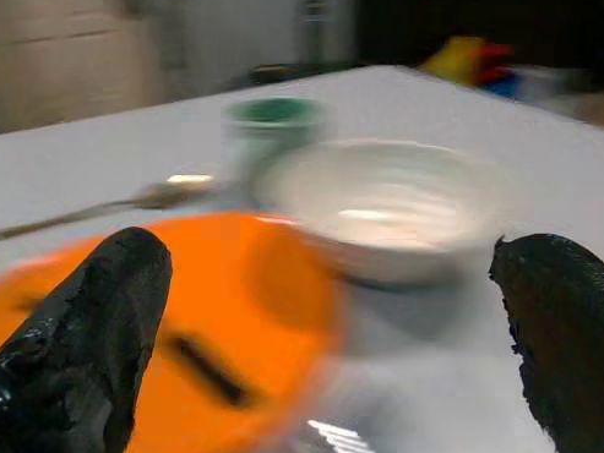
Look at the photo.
Between the metal spoon seen at x=91, y=211 and the spot at x=577, y=404, the one more in the foreground is the spot at x=577, y=404.
The depth of the spot at x=561, y=268 is 8.1 centimetres.
The depth at the white ribbed bowl seen at x=382, y=207 is 39.7 centimetres.
When the spot at x=395, y=74 and the spot at x=230, y=448 are compared by camera distance, the farther is the spot at x=395, y=74.
From where the picture was taken, the spot at x=437, y=229 is about 36.9 centimetres away.
